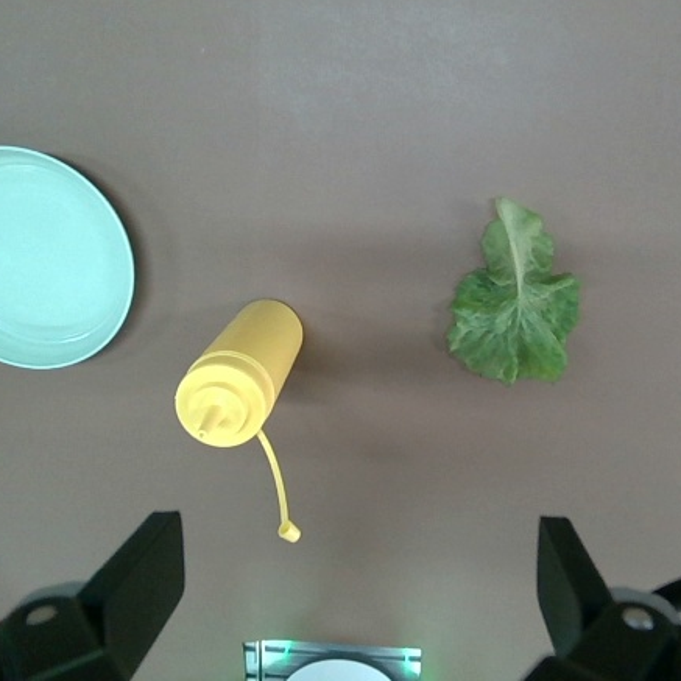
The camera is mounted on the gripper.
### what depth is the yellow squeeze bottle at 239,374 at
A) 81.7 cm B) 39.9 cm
B) 39.9 cm

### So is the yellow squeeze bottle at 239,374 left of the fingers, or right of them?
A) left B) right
A) left

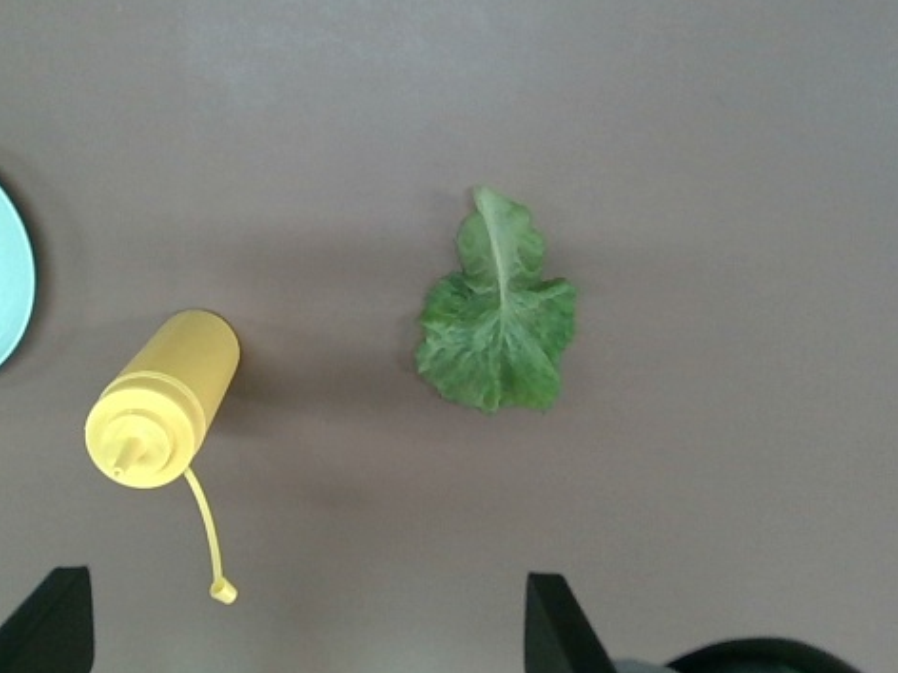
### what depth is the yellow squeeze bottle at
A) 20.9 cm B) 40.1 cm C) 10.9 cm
B) 40.1 cm

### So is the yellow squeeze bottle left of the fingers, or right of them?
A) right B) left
B) left

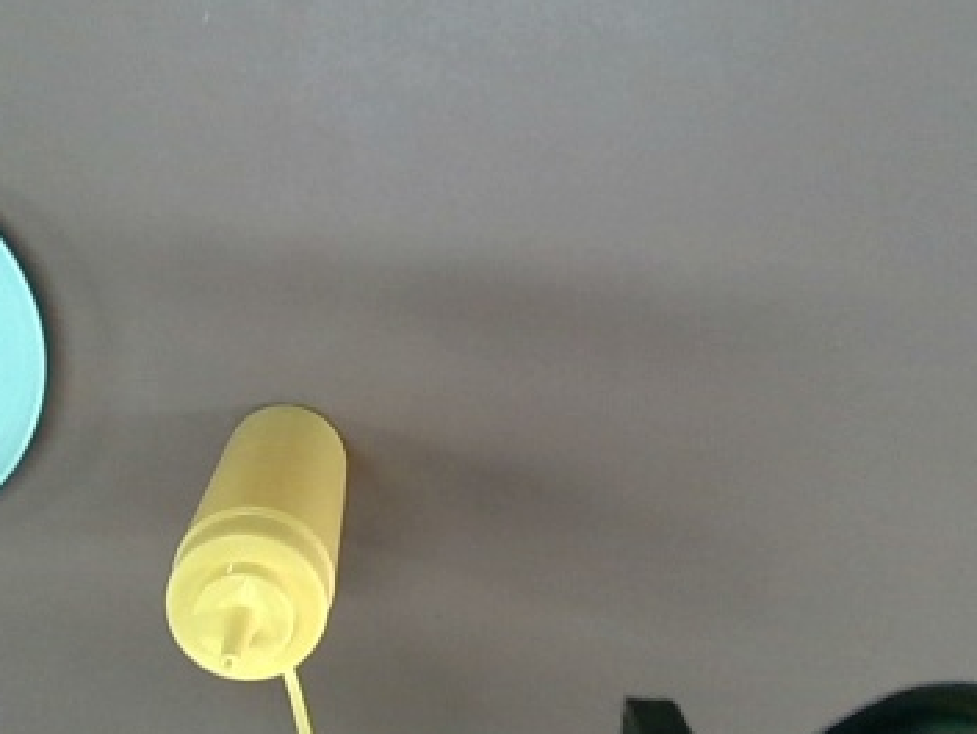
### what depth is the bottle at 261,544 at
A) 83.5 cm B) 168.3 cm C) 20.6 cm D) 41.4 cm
D) 41.4 cm

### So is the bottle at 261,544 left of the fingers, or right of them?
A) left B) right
A) left

